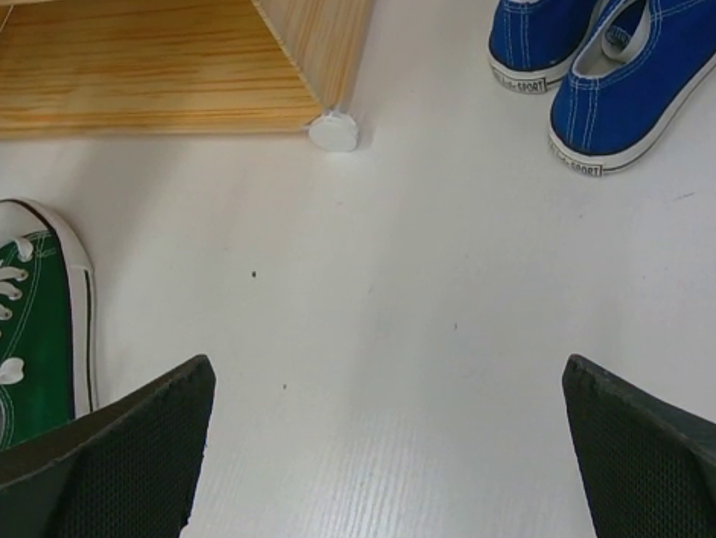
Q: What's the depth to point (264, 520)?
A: 36.6 centimeters
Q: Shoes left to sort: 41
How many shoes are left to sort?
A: There are 41 shoes left to sort.
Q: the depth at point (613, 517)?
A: 11.2 centimeters
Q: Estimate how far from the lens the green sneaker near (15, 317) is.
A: 42.8 centimeters
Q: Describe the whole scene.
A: The camera looks down at a pale, lightly marked surface, with two dark gripper fingers reaching in from the lower corners. A green shoe with white laces is partly in view on the left, and a pair of blue shoes sits at the top right. Part of a wooden piece of furniture with a round white foot shows at the top left.
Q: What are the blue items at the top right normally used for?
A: They are shoes, normally worn on the feet for walking.
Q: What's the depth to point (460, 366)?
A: 36.3 centimeters
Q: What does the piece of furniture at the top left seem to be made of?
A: It seems to be made of light-coloured wood with a visible grain.
